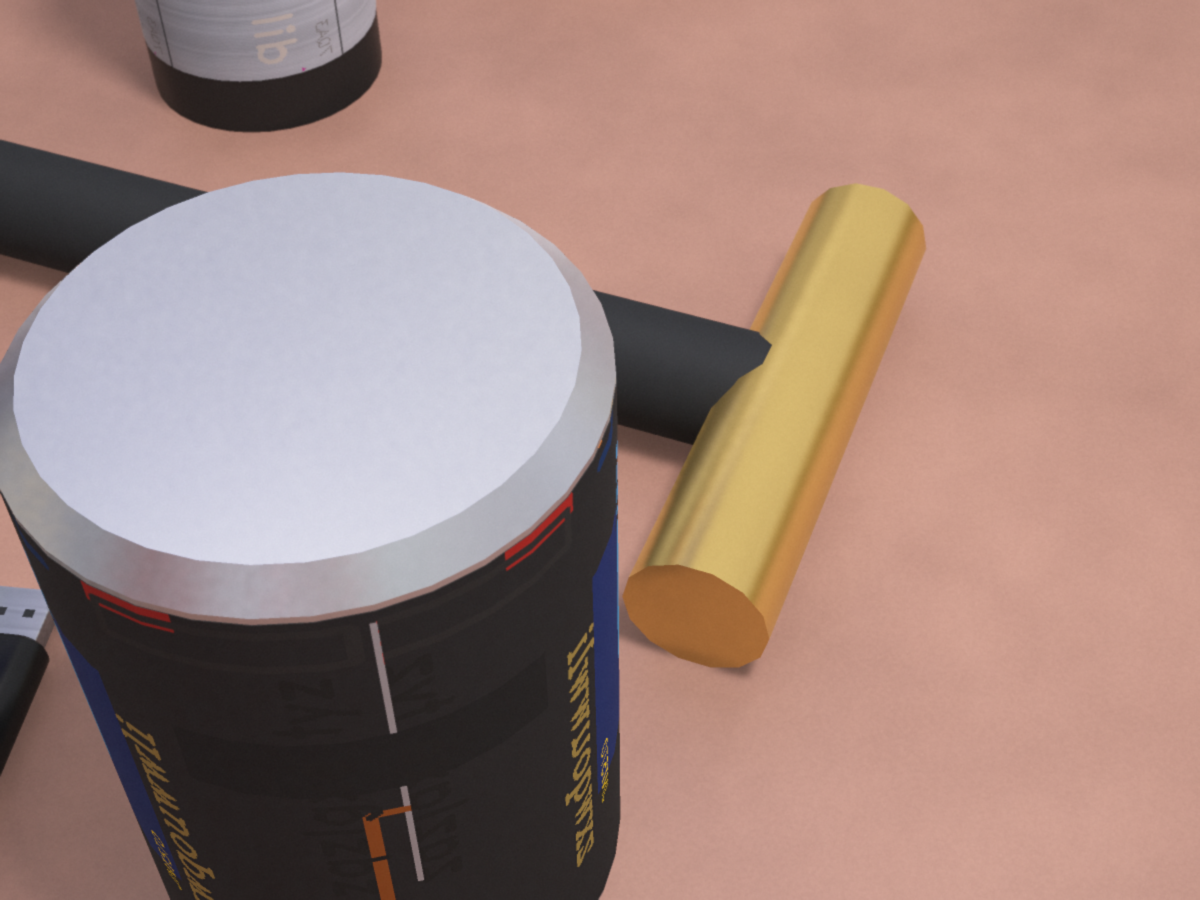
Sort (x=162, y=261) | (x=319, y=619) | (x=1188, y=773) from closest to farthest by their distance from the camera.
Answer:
(x=319, y=619) → (x=162, y=261) → (x=1188, y=773)

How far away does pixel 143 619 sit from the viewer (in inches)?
6.97

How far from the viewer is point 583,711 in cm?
21.9

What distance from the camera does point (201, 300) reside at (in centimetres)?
20.1

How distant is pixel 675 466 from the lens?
1.083ft

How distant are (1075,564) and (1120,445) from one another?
0.111ft

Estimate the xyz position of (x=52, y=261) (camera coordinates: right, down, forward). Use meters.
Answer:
(-0.118, -0.041, 0.359)

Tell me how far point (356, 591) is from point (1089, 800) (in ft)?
0.510

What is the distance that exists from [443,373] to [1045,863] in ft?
0.464

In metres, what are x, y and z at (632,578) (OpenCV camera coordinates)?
(0.006, 0.022, 0.287)

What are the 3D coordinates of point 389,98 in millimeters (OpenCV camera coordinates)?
(-53, -88, 417)

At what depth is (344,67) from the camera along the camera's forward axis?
1.334ft

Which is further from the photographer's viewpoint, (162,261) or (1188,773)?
(1188,773)

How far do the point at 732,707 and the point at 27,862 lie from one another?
121 mm

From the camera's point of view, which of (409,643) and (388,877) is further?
(388,877)

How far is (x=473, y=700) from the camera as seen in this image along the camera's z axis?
0.636ft

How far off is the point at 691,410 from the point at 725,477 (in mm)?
27

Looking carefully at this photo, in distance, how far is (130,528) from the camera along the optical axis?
176mm

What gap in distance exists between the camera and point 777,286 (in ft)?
1.096

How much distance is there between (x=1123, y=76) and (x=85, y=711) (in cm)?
29.2

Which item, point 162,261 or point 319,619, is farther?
point 162,261

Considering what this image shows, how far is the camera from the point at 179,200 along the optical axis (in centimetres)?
34.9

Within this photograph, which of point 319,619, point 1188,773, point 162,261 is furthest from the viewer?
point 1188,773
